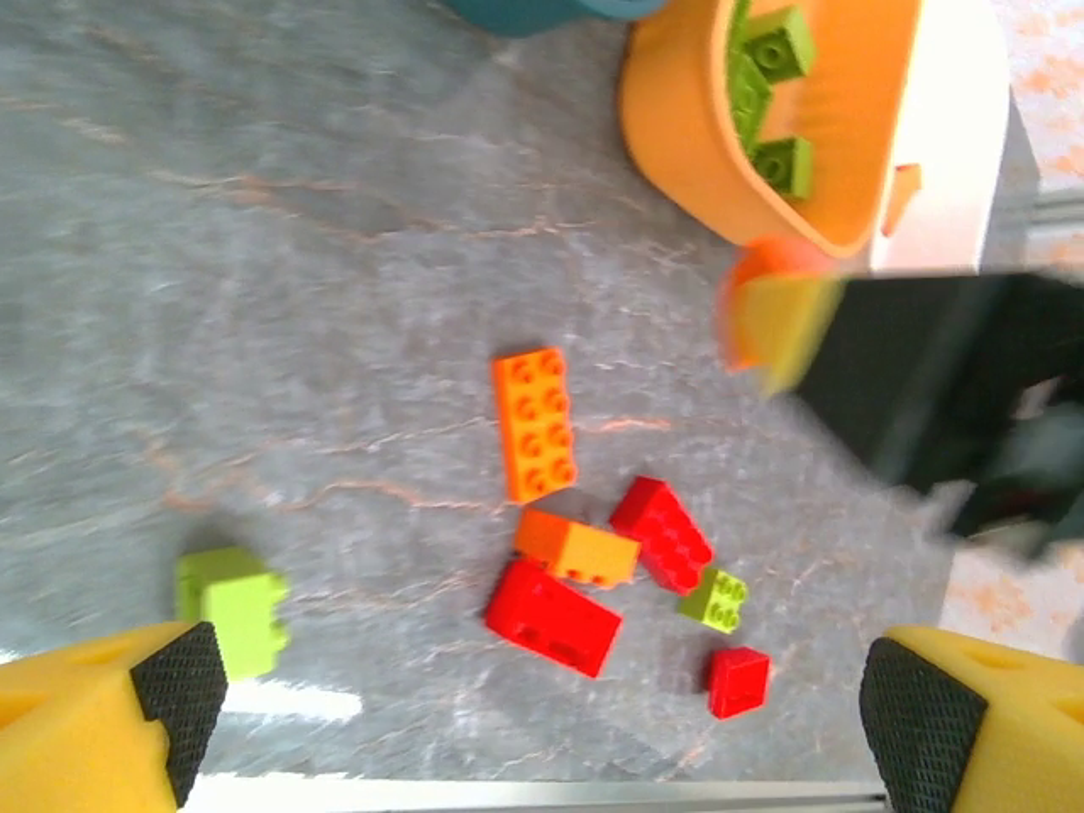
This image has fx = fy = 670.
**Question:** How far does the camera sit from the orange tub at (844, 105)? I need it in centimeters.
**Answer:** 38.1

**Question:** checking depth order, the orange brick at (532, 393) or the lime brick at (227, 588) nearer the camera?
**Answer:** lime brick

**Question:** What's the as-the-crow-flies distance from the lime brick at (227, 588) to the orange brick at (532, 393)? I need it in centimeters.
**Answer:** 14.1

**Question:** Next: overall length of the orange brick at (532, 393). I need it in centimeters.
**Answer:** 6.2

